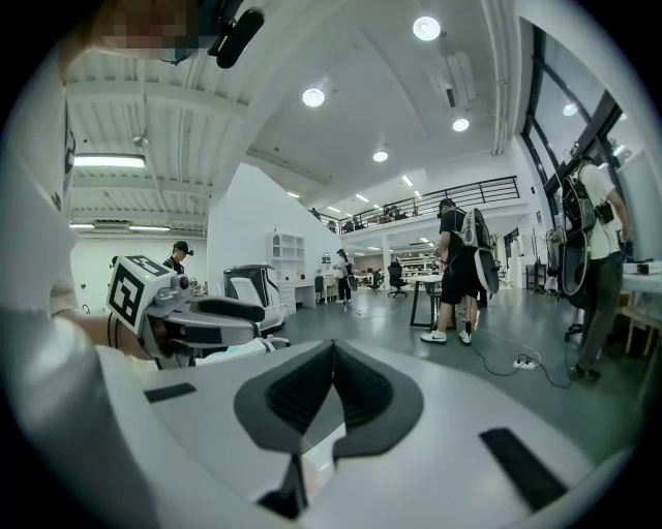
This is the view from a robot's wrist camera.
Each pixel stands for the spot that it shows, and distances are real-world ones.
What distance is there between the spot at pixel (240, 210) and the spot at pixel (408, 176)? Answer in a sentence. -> The distance is about 7.45 m.
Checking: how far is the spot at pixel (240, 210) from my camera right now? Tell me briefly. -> 2.88 m, roughly.
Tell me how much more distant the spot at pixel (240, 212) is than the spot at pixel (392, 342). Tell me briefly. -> By about 1.08 m.
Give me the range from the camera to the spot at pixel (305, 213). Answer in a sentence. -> That's 4.71 m.
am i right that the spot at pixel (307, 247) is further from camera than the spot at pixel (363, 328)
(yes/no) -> yes
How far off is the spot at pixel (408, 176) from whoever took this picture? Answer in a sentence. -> It's roughly 6.63 m from the lens.
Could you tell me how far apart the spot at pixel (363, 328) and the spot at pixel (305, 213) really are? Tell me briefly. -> roughly 3.76 m
